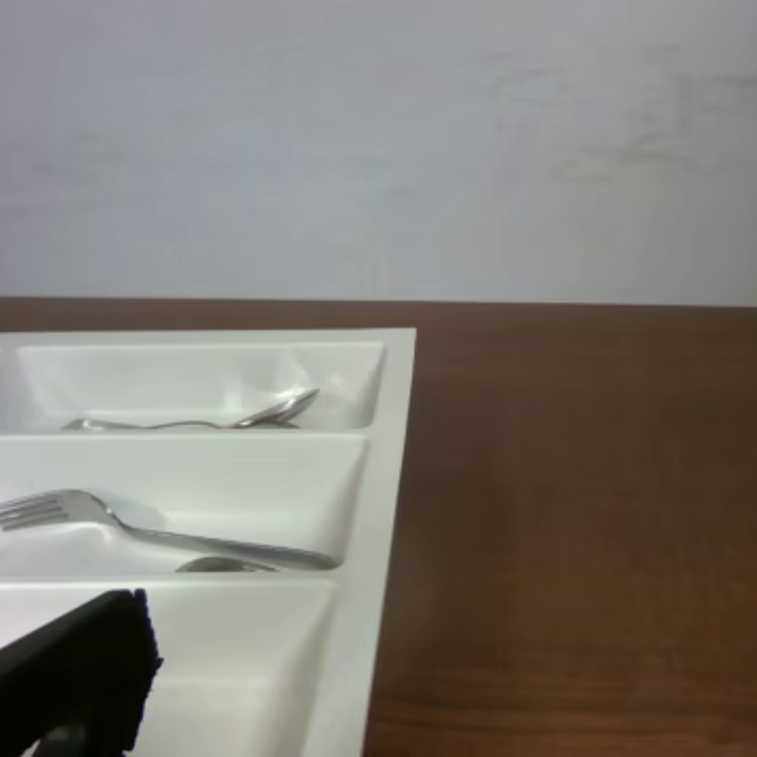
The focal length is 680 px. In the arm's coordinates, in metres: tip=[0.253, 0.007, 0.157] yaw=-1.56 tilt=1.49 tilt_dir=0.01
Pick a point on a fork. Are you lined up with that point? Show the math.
Fork: at (68, 505)
Going straight down, the gripper lands: below the picture
Offset right in the picture ≈ -0.215 m
Offset up in the picture ≈ 0.212 m
Picture right, in the arm's axes = (cos(yaw), sin(yaw)) = (cos(-1.56), sin(-1.56)) = (0.011, -1.000)
Picture up, in the arm's axes = (-sin(yaw), cos(yaw)) = (1.000, 0.011)
Move = offset right * picture right + offset up * picture up = -0.215 * (0.011, -1.000) + 0.212 * (1.000, 0.011) = (0.210, 0.217) m
New position = tip + move = (0.253, 0.007) + (0.210, 0.217) = (0.463, 0.224) m
Distance to move = sqrt(0.210^2 + 0.217^2) = 0.302 m
Lined up (within 0.02 m)? 0.302 >= 0.02, so no
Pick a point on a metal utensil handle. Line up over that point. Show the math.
Metal utensil handle: at (209, 545)
Going straight down, the gripper lands: below the picture
Offset right in the picture ≈ -0.133 m
Offset up in the picture ≈ 0.190 m
Picture right, in the arm's axes = (cos(yaw), sin(yaw)) = (cos(-1.56), sin(-1.56)) = (0.011, -1.000)
Picture up, in the arm's axes = (-sin(yaw), cos(yaw)) = (1.000, 0.011)
Move = offset right * picture right + offset up * picture up = -0.133 * (0.011, -1.000) + 0.190 * (1.000, 0.011) = (0.189, 0.135) m
New position = tip + move = (0.253, 0.007) + (0.189, 0.135) = (0.442, 0.142) m
Distance to move = sqrt(0.189^2 + 0.135^2) = 0.232 m
Lined up before the move (within 0.02 m)? 0.232 >= 0.02, so no
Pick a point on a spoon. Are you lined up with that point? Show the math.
Spoon: at (289, 408)
Going straight down, the gripper lands: below the picture
Offset right in the picture ≈ -0.123 m
Offset up in the picture ≈ 0.315 m
Picture right, in the arm's axes = (cos(yaw), sin(yaw)) = (cos(-1.56), sin(-1.56)) = (0.011, -1.000)
Picture up, in the arm's axes = (-sin(yaw), cos(yaw)) = (1.000, 0.011)
Move = offset right * picture right + offset up * picture up = -0.123 * (0.011, -1.000) + 0.315 * (1.000, 0.011) = (0.314, 0.126) m
New position = tip + move = (0.253, 0.007) + (0.314, 0.126) = (0.567, 0.133) m
Distance to move = sqrt(0.314^2 + 0.126^2) = 0.338 m
Lined up (within 0.02 m)? 0.338 >= 0.02, so no
